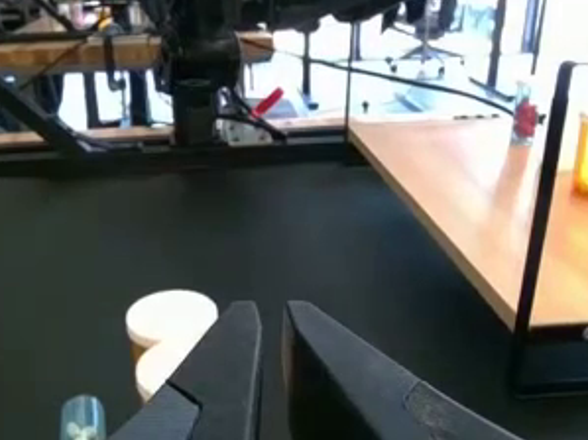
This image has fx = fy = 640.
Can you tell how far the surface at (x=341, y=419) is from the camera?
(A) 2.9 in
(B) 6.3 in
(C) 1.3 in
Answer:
(A)
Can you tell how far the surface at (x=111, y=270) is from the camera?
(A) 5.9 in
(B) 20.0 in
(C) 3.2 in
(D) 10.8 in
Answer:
(B)
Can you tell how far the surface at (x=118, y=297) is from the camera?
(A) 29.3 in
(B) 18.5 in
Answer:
(B)
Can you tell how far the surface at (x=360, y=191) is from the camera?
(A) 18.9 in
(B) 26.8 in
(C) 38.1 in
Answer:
(B)
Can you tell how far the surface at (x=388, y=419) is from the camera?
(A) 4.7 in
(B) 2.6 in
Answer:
(B)
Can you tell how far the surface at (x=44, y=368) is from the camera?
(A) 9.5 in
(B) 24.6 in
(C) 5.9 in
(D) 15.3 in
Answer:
(D)
